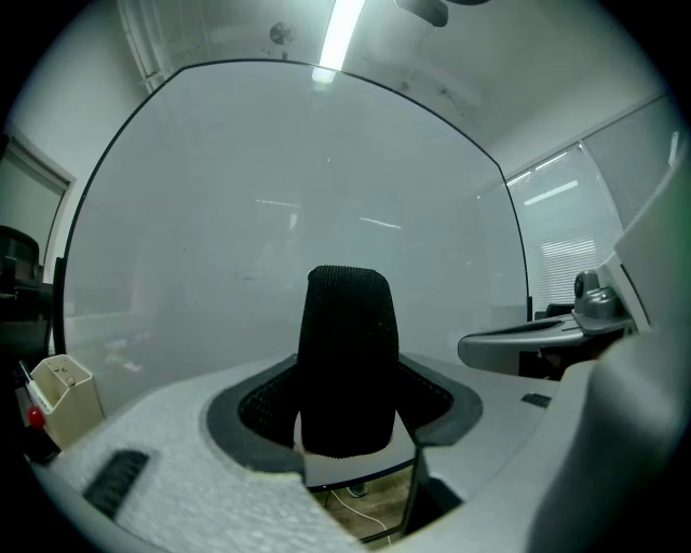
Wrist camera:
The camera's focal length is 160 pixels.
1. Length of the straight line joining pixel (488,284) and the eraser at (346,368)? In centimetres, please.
36.6 centimetres
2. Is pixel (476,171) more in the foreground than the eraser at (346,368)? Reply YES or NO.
NO
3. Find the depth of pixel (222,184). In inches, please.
5.8 inches
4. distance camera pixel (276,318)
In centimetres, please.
15.3 centimetres
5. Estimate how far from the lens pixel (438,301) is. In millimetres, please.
223 millimetres
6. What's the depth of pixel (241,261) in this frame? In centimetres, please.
14.8 centimetres
